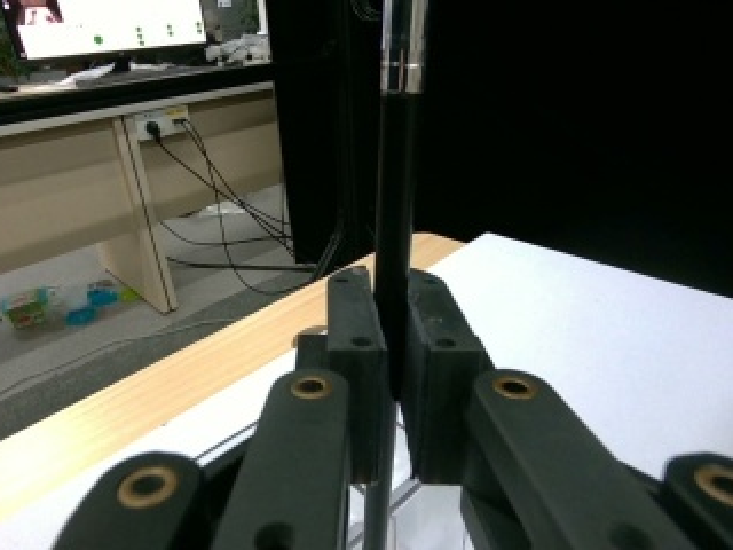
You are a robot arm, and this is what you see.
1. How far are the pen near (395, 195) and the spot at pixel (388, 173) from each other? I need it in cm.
0.4 cm.
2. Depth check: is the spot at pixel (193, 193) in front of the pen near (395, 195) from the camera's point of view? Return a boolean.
False
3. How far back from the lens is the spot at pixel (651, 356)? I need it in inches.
13.1 in.
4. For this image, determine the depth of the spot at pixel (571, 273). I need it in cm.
44.0 cm.
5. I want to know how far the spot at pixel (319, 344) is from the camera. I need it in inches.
3.4 in.
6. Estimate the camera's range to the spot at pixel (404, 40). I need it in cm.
7.9 cm.
